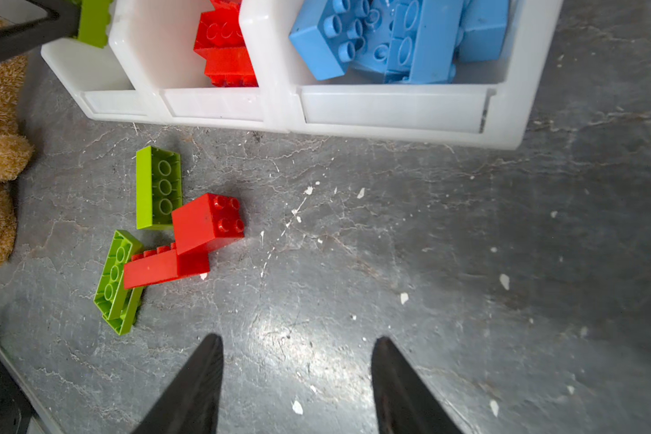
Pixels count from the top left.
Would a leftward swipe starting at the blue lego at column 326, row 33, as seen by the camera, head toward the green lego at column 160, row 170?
yes
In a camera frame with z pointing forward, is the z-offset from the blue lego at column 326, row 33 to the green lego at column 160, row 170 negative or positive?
positive
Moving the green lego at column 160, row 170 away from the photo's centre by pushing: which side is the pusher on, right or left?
right
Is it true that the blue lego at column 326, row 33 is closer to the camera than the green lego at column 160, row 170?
yes
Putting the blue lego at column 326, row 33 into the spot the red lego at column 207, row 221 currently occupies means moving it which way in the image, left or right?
left
